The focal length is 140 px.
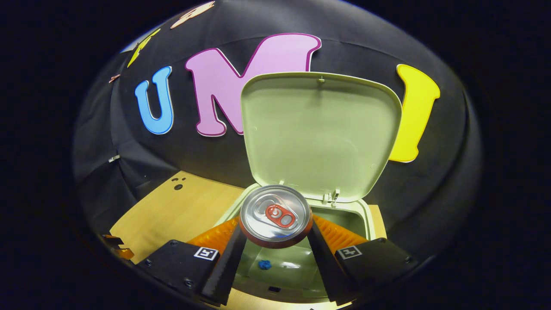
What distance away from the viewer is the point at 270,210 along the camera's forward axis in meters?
0.092

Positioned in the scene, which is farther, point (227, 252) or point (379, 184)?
point (379, 184)

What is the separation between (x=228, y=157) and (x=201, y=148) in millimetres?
117

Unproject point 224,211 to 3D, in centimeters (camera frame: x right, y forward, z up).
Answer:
(-20.1, 48.3, -23.0)

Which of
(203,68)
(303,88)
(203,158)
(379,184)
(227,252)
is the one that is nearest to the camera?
(227,252)

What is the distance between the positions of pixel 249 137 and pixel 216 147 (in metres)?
0.275

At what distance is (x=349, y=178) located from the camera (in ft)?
0.583

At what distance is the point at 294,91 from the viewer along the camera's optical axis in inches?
5.37

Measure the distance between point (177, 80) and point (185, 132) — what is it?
0.711ft

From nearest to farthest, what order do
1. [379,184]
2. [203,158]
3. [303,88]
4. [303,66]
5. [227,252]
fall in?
[227,252] → [303,88] → [303,66] → [379,184] → [203,158]

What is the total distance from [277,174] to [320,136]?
0.097 metres

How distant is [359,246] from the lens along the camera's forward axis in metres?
0.059

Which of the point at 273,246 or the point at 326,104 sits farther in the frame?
the point at 326,104

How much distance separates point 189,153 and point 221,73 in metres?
0.401

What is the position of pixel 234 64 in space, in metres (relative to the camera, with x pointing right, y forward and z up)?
(-0.093, 0.233, 0.240)

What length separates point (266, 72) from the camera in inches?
9.31

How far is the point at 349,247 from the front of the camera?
0.062 meters

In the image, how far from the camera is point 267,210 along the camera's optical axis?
92mm

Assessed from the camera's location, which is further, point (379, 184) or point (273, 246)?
point (379, 184)

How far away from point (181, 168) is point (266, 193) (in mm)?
778

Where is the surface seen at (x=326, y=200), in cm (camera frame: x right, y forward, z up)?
(7.6, 19.3, -7.1)

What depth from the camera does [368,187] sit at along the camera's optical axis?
172mm

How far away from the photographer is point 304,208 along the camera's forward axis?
0.092 meters
